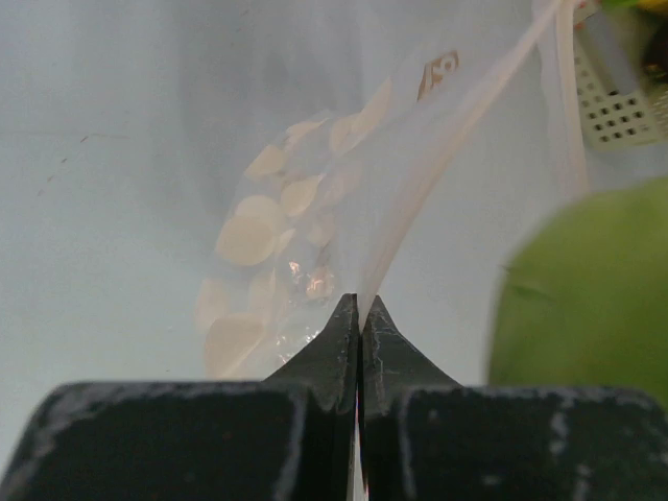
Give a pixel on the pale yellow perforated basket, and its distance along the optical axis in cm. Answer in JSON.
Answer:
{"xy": [642, 110], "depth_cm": 40.2}

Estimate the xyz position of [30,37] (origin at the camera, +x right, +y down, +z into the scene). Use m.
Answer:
(-0.201, -0.142, 0.312)

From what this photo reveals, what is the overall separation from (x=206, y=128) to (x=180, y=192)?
0.05 meters

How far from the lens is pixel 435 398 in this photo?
0.110ft

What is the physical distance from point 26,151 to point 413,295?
307mm

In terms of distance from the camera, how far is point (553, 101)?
46.4 centimetres

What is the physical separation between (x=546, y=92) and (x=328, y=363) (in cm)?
47.6

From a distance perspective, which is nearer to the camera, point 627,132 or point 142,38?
point 142,38

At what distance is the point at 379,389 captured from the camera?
76 millimetres

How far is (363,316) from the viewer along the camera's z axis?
12.5 cm

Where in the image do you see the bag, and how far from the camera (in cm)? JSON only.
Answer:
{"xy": [271, 245], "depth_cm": 36.2}

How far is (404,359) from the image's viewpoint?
92mm

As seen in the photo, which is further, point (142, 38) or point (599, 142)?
point (599, 142)

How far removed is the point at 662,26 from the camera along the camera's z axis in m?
0.49

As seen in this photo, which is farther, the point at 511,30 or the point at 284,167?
the point at 511,30

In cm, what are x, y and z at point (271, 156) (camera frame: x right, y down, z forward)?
(-4.9, -7.5, 36.3)

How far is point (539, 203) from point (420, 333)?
7.58 inches

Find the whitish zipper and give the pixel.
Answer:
[448, 143]

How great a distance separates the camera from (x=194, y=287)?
33.9 cm

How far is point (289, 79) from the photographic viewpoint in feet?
1.22
